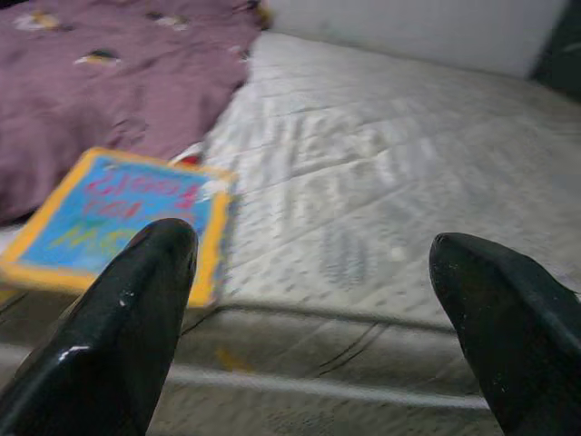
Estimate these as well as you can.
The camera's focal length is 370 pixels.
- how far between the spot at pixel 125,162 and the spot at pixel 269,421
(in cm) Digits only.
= 31.6
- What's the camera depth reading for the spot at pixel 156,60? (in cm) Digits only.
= 77.6
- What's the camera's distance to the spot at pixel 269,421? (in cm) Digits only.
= 37.2
